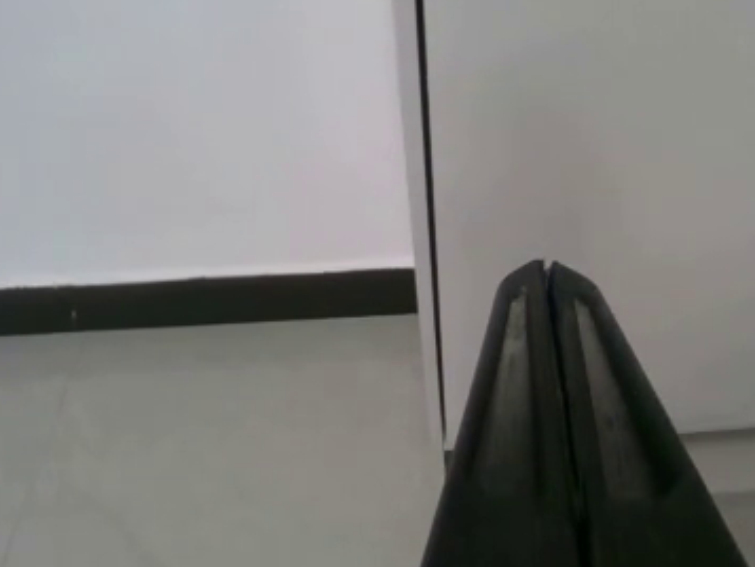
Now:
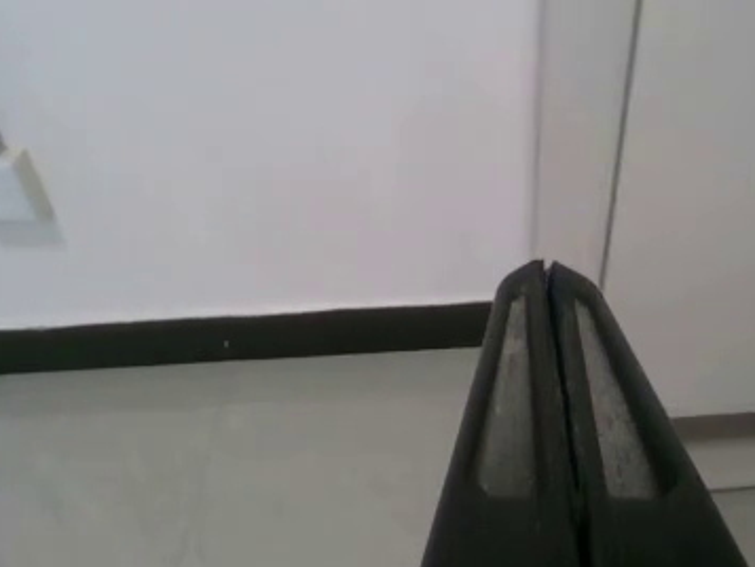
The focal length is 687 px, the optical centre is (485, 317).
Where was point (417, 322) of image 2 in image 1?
[285, 293]
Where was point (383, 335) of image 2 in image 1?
[247, 307]
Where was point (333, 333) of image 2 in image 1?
[186, 304]
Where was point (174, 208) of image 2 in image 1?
out of view
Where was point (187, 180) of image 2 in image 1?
out of view
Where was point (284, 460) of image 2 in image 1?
[119, 457]
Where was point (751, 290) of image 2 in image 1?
[624, 316]
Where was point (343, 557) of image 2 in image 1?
out of view
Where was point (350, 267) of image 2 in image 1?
[193, 233]
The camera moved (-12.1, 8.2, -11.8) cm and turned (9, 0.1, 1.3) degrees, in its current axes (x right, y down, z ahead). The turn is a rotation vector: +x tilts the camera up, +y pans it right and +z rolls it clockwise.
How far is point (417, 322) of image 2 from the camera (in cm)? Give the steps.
Same point in image 1: (285, 293)
Lens distortion: small
Corrected for the turn = (285, 293) rotated by (-9, -0.1, -1.3) degrees = (283, 406)
Shift in x = 283 − 417 = -134 px
Pixels from centre = 283 − 485 = -202 px
Depth = (focal length × move right − pixels from centre × move ahead) ÷ shift = (687 × (-12.1) − (-202) × (-11.8)) ÷ (-134) = (-8312.7 − 2383.6) ÷ (-134) = -10696.3 ÷ (-134) = 79.8 cm
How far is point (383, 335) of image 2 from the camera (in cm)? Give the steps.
Same point in image 1: (247, 307)
Lens distortion: small
Corrected for the turn = (247, 307) rotated by (-9, -0.1, -1.3) degrees = (244, 421)
Shift in x = 244 − 383 = -139 px
Pixels from centre = 244 − 485 = -241 px
Depth = (focal length × move right − pixels from centre × move ahead) ÷ shift = (687 × (-12.1) − (-241) × (-11.8)) ÷ (-139) = (-8312.7 − 2843.8) ÷ (-139) = -11156.5 ÷ (-139) = 80.3 cm
